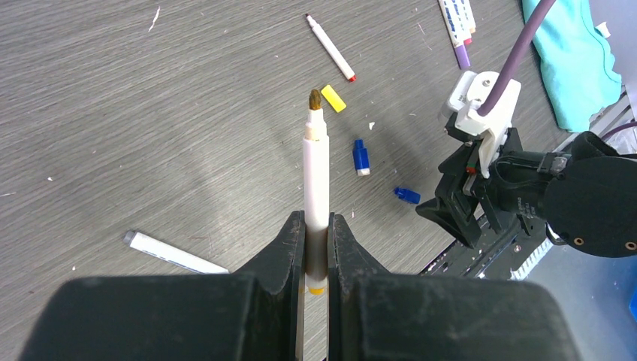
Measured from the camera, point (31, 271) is 24.5 centimeters away.
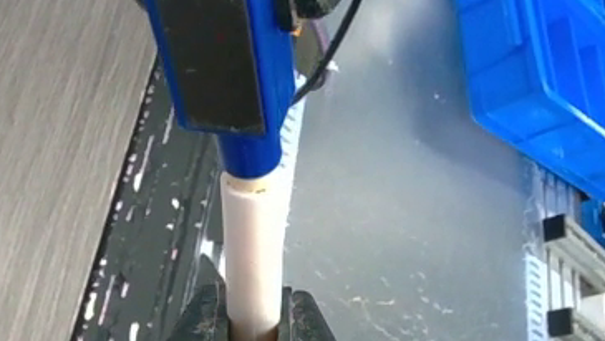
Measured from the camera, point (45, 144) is 38.2 centimeters away.
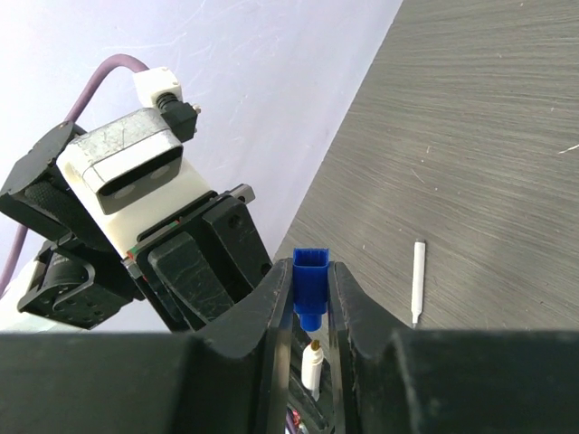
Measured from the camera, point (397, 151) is 58.2 centimeters away.
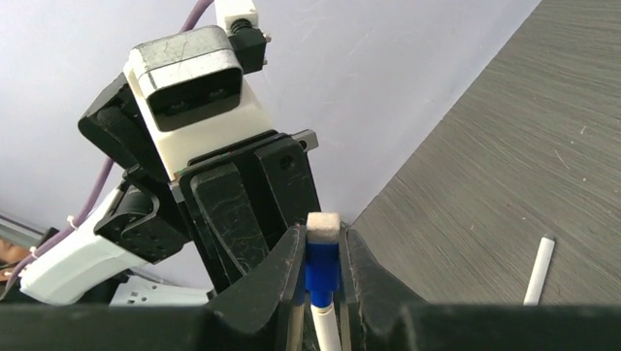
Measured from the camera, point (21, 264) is 42.9 centimeters away.
